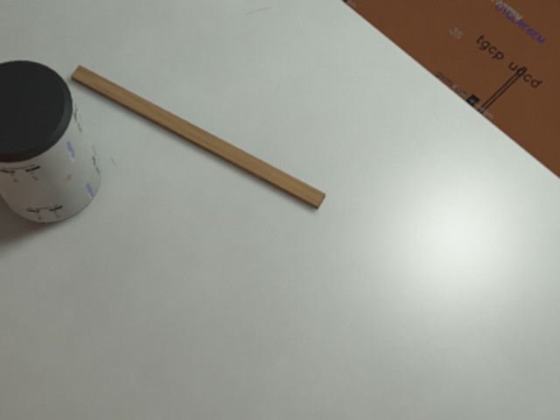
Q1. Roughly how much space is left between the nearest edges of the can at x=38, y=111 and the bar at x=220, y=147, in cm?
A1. 4 cm

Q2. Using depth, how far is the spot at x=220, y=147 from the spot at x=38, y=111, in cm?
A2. 15 cm

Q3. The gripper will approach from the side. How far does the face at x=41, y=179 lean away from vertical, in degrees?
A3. 0°

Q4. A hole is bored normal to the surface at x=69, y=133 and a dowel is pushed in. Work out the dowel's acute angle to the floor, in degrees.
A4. 1°

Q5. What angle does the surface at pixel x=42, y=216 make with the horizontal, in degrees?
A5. 90°

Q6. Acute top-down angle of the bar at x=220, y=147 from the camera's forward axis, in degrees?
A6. 61°

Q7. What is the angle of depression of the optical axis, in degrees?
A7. 68°

